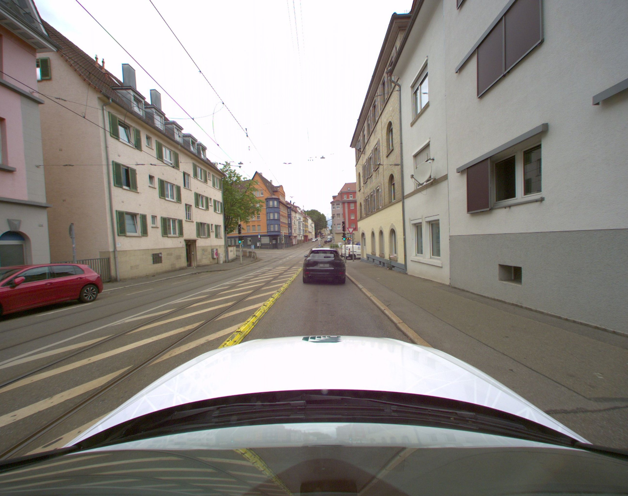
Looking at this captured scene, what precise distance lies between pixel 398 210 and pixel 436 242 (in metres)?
3.66

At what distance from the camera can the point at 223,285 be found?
34.8ft

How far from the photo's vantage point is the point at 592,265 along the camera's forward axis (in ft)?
12.1

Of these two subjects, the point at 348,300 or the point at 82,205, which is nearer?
the point at 348,300

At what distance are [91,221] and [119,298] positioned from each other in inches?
337

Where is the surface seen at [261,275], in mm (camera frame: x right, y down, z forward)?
(-3449, 1754, 14219)

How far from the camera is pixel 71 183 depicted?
43.9 ft

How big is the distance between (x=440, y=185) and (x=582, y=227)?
5.05m

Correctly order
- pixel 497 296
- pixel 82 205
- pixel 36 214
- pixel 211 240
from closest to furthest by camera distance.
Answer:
pixel 497 296, pixel 36 214, pixel 82 205, pixel 211 240

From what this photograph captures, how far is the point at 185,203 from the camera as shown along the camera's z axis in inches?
849

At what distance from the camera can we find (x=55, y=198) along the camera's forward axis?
1340 centimetres

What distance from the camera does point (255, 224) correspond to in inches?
2653

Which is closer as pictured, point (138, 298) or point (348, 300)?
point (348, 300)

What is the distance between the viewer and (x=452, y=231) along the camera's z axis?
755 centimetres

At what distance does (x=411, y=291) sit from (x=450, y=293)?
114 cm

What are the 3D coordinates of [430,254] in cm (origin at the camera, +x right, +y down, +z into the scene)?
(469, 31, 979)

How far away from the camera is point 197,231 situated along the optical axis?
2325 centimetres

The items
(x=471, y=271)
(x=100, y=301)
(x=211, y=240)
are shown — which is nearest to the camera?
(x=471, y=271)

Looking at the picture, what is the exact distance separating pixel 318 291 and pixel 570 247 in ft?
21.3

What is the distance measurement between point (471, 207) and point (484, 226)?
0.60m

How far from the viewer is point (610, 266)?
3453mm

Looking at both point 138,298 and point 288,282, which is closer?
point 138,298

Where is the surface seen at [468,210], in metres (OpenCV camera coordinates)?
(4.20, -1.00, 6.59)
